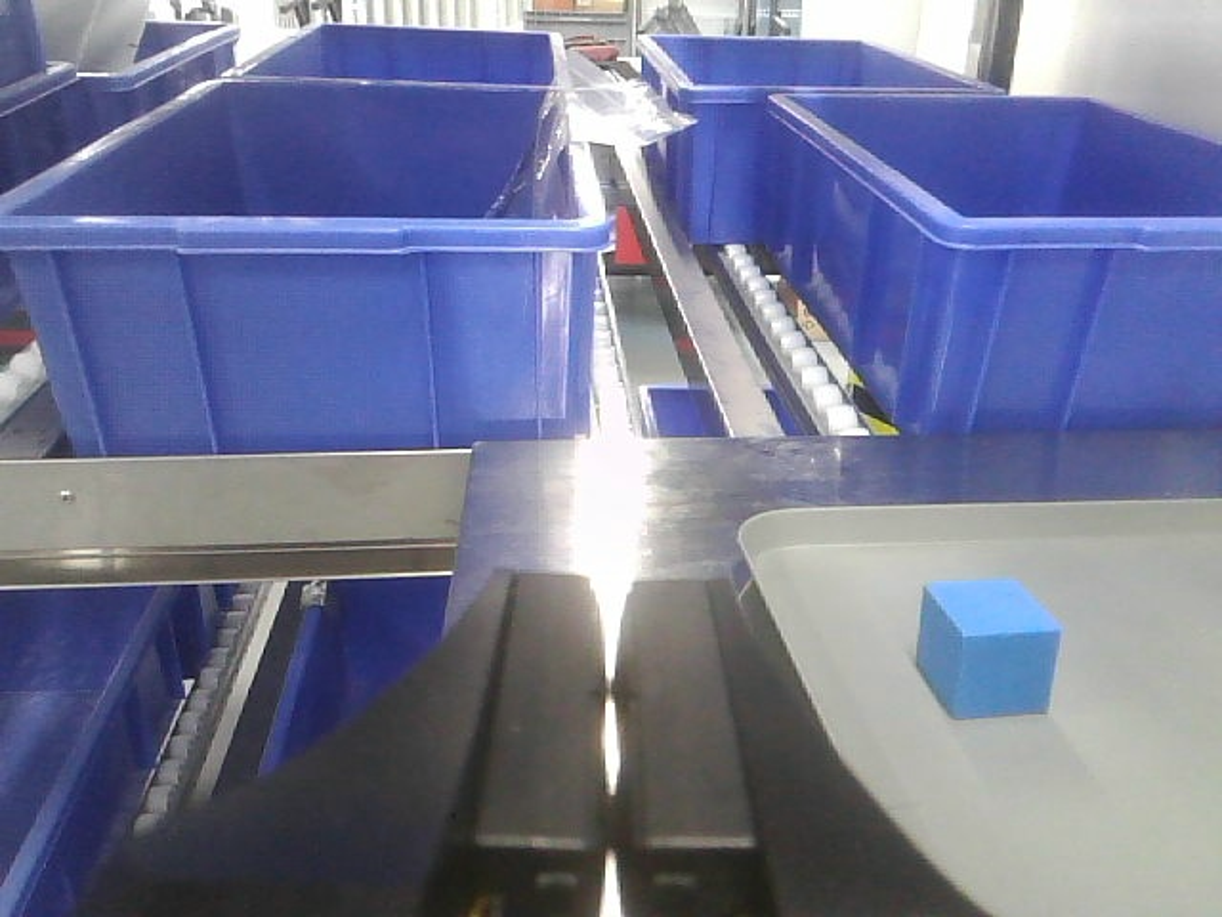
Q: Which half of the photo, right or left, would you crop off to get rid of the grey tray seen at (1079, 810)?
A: right
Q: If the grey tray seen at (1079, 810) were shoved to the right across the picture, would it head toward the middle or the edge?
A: the edge
